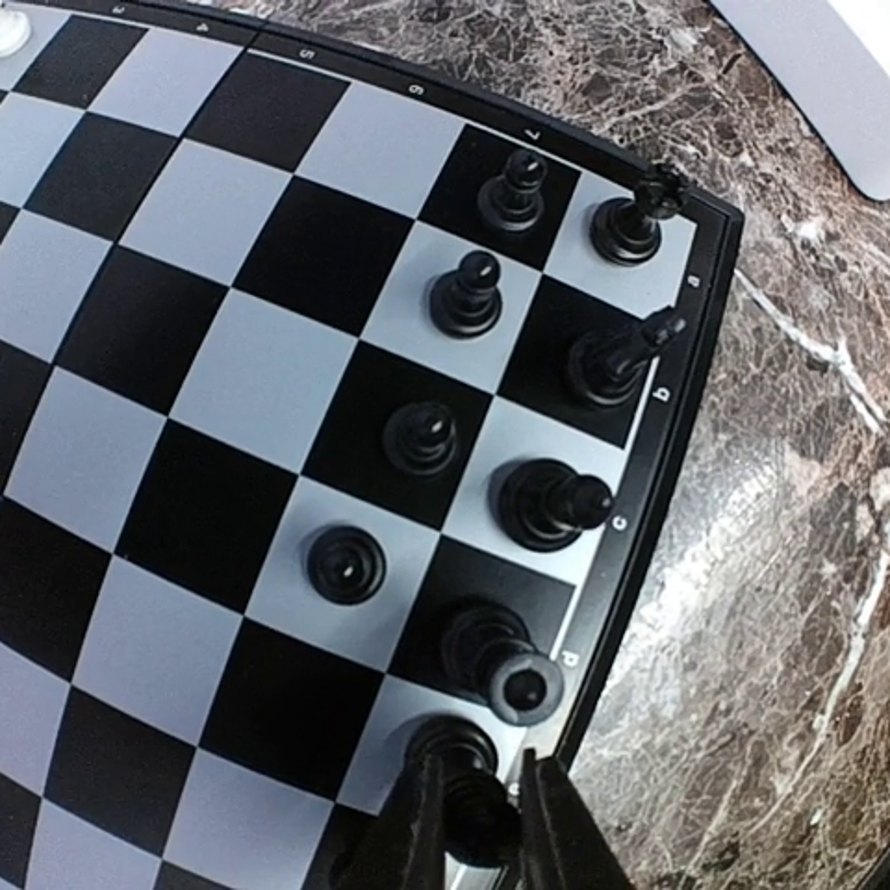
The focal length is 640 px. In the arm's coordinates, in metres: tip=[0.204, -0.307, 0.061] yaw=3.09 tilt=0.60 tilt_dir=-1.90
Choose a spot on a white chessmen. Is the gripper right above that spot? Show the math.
White chessmen: pixel (8, 26)
Spot straight below the gripper: (455, 732)
Gap right in the picture ≈ -0.133 m
Gap up in the picture ≈ 0.182 m
Picture right, in the arm's axes = (cos(yaw), sin(yaw)) = (cos(3.09), sin(3.09)) = (-0.999, 0.052)
Picture up, in the arm's axes = (-sin(yaw), cos(yaw)) = (-0.052, -0.999)
Move = gap right · picture right + gap up · picture up = -0.133 · (-0.999, 0.052) + 0.182 · (-0.052, -0.999) = (0.123, -0.189) m
Goal = tip + move = (0.204, -0.307) + (0.123, -0.189) = (0.327, -0.496) m
Distance to move = √(0.123² + (-0.189)²) = 0.225 m
Lined up (within 0.02 m)? 0.225 ≥ 0.02, so no
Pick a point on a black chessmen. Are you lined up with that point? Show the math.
Black chessmen: pixel (625, 223)
Spot straight below the gripper: (455, 732)
Gap right in the picture ≈ 0.039 m
Gap up in the picture ≈ 0.110 m
Picture right, in the arm's axes = (cos(yaw), sin(yaw)) = (cos(3.09), sin(3.09)) = (-0.999, 0.052)
Picture up, in the arm's axes = (-sin(yaw), cos(yaw)) = (-0.052, -0.999)
Move = gap right · picture right + gap up · picture up = 0.039 · (-0.999, 0.052) + 0.110 · (-0.052, -0.999) = (-0.045, -0.108) m
Goal = tip + move = (0.204, -0.307) + (-0.045, -0.108) = (0.159, -0.415) m
Distance to move = √((-0.045)² + (-0.108)²) = 0.117 m
Lined up (within 0.02 m)? 0.117 ≥ 0.02, so no
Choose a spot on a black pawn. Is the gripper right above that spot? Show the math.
Black pawn: pixel (466, 295)
Spot straight below the gripper: (455, 732)
Gap right in the picture ≈ 0.002 m
Gap up in the picture ≈ 0.087 m
Picture right, in the arm's axes = (cos(yaw), sin(yaw)) = (cos(3.09), sin(3.09)) = (-0.999, 0.052)
Picture up, in the arm's axes = (-sin(yaw), cos(yaw)) = (-0.052, -0.999)
Move = gap right · picture right + gap up · picture up = 0.002 · (-0.999, 0.052) + 0.087 · (-0.052, -0.999) = (-0.007, -0.087) m
Goal = tip + move = (0.204, -0.307) + (-0.007, -0.087) = (0.197, -0.394) m
Distance to move = √((-0.007)² + (-0.087)²) = 0.087 m
Lined up (within 0.02 m)? 0.087 ≥ 0.02, so no
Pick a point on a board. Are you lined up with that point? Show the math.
Board: pixel (177, 230)
Spot straight below the gripper: (455, 732)
Gap right in the picture ≈ -0.064 m
Gap up in the picture ≈ 0.109 m
Picture right, in the arm's axes = (cos(yaw), sin(yaw)) = (cos(3.09), sin(3.09)) = (-0.999, 0.052)
Picture up, in the arm's axes = (-sin(yaw), cos(yaw)) = (-0.052, -0.999)
Move = gap right · picture right + gap up · picture up = -0.064 · (-0.999, 0.052) + 0.109 · (-0.052, -0.999) = (0.058, -0.112) m
Goal = tip + move = (0.204, -0.307) + (0.058, -0.112) = (0.262, -0.419) m
Distance to move = √(0.058² + (-0.112)²) = 0.126 m
Lined up (within 0.02 m)? 0.126 ≥ 0.02, so no
